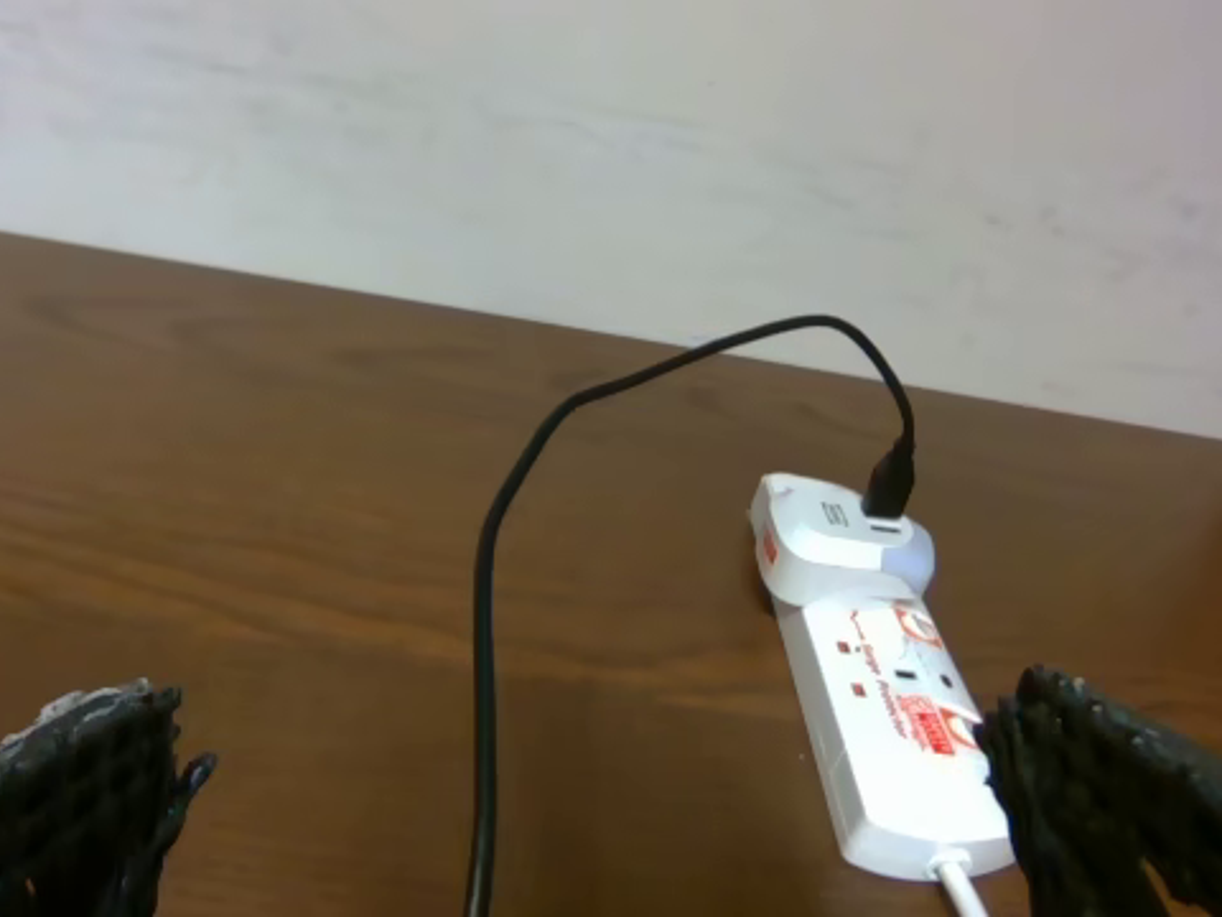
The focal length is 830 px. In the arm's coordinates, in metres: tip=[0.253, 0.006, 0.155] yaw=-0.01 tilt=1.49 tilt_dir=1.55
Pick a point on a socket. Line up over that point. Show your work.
Socket: at (894, 714)
Spot straight below the gripper: below the picture
Gap right in the picture ≈ 0.139 m
Gap up in the picture ≈ 0.148 m
Picture right, in the arm's axes = (cos(yaw), sin(yaw)) = (cos(-0.01), sin(-0.01)) = (1.000, -0.010)
Picture up, in the arm's axes = (-sin(yaw), cos(yaw)) = (0.010, 1.000)
Move = gap right × picture right + gap up × picture up = 0.139 × (1.000, -0.010) + 0.148 × (0.010, 1.000) = (0.140, 0.147) m
New position = tip + move = (0.253, 0.006) + (0.140, 0.147) = (0.393, 0.153) m
Length of the move = √(0.140² + 0.147²) = 0.203 m
Lined up before moving (within 0.02 m)? 0.203 ≥ 0.02, so no
